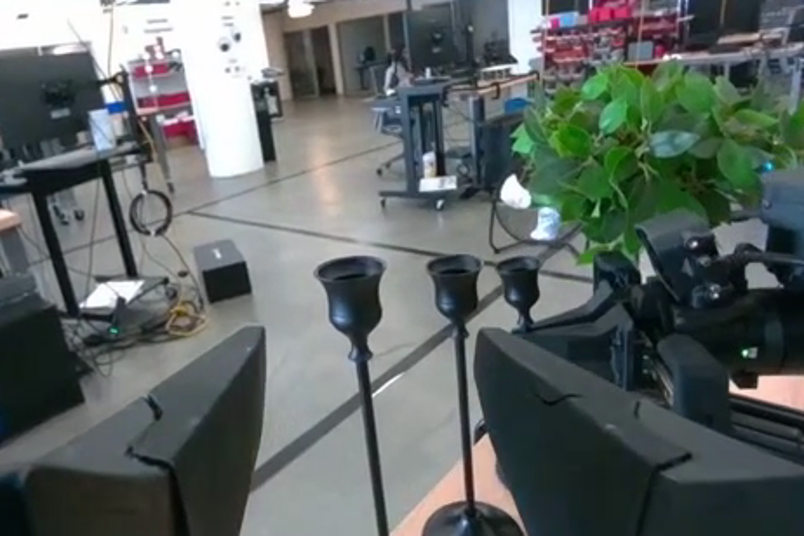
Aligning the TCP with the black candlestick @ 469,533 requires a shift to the right.
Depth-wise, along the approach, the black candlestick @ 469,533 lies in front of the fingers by 18.5 cm.
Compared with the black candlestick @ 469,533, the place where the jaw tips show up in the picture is higher.
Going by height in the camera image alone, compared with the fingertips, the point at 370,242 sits higher.
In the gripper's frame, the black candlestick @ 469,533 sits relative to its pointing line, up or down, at 24.3 cm down.
